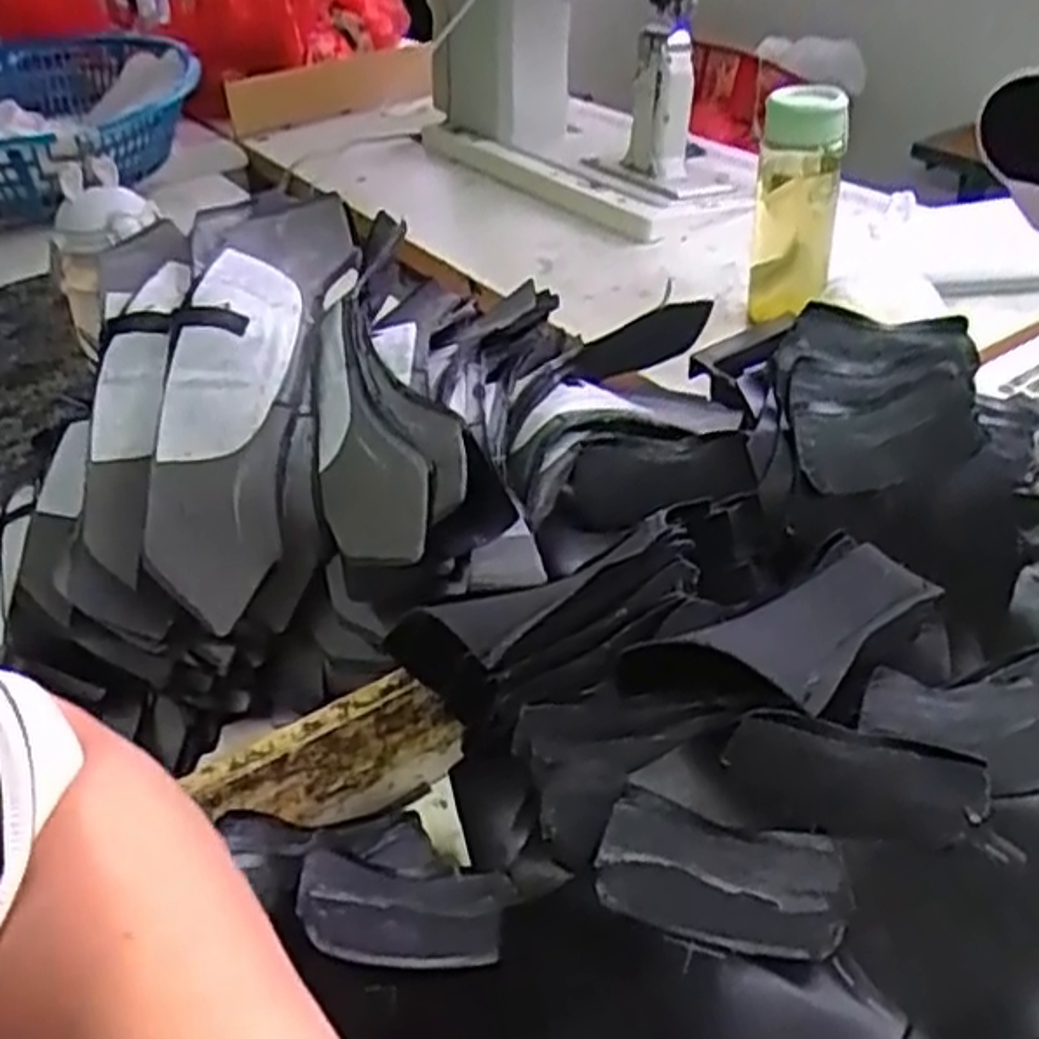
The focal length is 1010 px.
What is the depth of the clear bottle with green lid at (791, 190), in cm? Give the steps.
Edge pixels: (811, 84), (782, 316)
Actual size ≈ 22.8 cm
Size in the image = √((811 - 782)² + (316 - 84)²) = 234 px
Depth = focal length × actual size / size in the image = 1010 × 22.8 / 234 = 98.4 cm
